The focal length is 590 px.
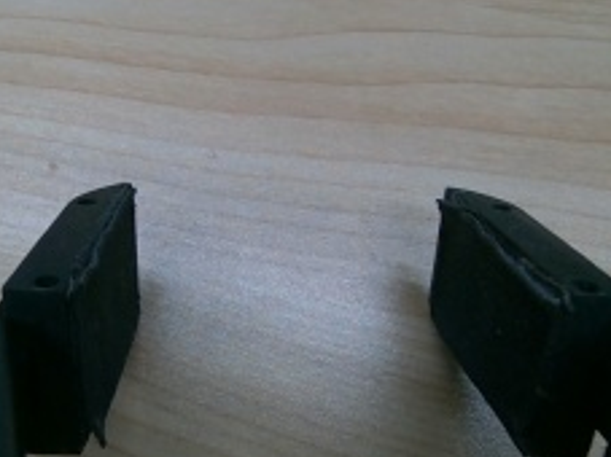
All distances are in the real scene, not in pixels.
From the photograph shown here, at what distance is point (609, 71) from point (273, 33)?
0.263 feet

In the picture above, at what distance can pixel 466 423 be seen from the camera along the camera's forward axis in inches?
4.06

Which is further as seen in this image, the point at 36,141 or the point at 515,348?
the point at 36,141

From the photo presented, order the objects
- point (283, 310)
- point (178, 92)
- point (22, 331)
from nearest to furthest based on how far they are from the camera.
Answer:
point (22, 331) < point (283, 310) < point (178, 92)

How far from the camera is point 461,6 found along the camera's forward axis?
0.15 metres

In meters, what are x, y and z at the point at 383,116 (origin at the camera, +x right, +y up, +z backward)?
(0.017, 0.025, -0.132)

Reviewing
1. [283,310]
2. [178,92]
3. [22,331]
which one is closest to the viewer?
[22,331]

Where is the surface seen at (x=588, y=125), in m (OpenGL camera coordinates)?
(0.062, 0.023, -0.137)

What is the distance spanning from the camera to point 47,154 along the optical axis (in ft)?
0.39

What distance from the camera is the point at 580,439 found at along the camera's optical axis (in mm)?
75

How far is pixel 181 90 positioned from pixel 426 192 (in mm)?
58

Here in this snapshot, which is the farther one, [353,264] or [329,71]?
[329,71]

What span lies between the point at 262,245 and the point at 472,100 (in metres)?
0.06

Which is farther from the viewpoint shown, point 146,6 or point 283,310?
point 146,6

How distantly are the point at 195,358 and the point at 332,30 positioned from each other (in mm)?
86

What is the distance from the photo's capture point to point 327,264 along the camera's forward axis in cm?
11.4

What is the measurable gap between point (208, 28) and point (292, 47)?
0.02 metres

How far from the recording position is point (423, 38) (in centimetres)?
14.5

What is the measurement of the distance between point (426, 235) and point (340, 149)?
0.084 ft

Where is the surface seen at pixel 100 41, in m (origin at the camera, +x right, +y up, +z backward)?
(-0.049, 0.045, -0.134)

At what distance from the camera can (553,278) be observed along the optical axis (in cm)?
7.0

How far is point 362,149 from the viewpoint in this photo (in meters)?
0.13

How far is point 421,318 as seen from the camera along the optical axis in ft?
0.36
